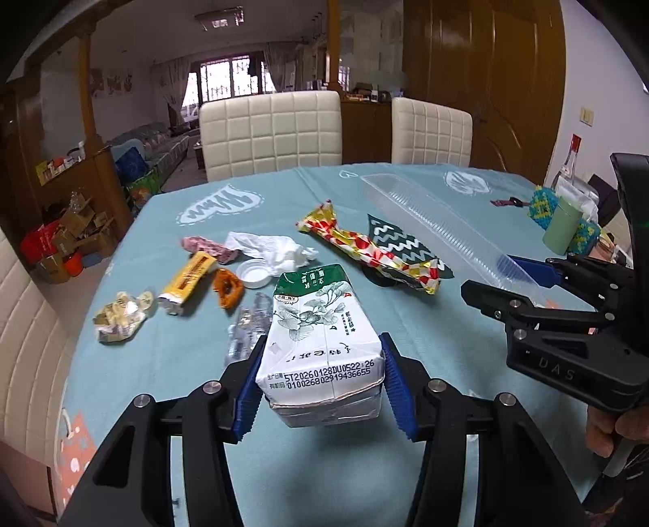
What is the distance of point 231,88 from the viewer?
4.06 m

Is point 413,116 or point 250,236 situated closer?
point 250,236

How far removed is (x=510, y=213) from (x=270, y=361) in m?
0.61

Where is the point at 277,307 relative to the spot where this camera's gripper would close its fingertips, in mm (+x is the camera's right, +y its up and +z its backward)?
(-27, 16, -11)

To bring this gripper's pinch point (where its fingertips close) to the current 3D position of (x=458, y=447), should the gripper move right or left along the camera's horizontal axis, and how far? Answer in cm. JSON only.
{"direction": "right", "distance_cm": 3.5}

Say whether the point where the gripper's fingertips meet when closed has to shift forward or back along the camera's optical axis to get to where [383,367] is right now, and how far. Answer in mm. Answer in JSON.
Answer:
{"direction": "back", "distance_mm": 37}

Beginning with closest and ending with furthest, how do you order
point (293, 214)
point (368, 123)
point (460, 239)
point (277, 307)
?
point (277, 307) < point (460, 239) < point (293, 214) < point (368, 123)

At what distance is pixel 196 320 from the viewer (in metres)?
0.23

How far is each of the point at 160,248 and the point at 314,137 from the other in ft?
1.68

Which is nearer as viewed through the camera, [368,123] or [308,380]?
[308,380]

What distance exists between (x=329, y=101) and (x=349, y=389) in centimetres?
71.7

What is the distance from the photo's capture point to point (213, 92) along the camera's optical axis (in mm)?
4000

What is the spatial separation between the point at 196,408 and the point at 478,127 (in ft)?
6.36

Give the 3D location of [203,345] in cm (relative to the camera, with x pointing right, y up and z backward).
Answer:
(-11.7, -6.7, -21.4)

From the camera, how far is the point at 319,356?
0.316 feet

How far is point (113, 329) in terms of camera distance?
7.50 inches

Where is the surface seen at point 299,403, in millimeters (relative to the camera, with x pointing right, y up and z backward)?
(-10, -51, -90)

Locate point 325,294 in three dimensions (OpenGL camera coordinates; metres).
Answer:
(0.000, -0.011, -0.150)

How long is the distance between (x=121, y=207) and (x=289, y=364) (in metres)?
2.41

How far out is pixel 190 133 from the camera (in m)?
3.88

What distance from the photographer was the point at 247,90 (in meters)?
4.24

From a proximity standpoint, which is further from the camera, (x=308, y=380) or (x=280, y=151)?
(x=280, y=151)

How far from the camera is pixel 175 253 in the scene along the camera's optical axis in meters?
0.32

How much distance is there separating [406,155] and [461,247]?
715 mm

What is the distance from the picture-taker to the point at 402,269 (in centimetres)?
27.6

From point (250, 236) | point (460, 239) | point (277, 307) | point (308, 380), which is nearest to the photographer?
point (308, 380)

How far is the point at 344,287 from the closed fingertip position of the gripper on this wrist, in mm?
37
